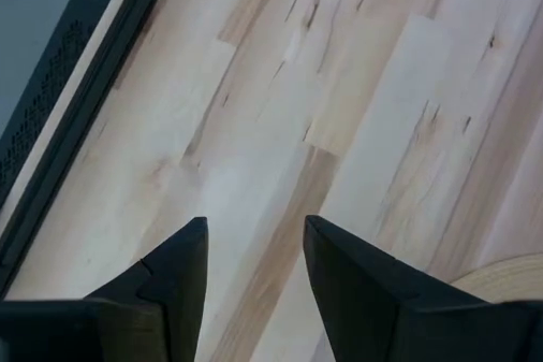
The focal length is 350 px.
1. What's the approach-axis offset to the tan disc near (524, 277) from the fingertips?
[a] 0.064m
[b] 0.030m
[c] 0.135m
c
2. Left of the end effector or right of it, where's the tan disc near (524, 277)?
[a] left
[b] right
b
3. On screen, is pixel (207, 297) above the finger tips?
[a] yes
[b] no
b
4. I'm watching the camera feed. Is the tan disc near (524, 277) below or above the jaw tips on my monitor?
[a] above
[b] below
b
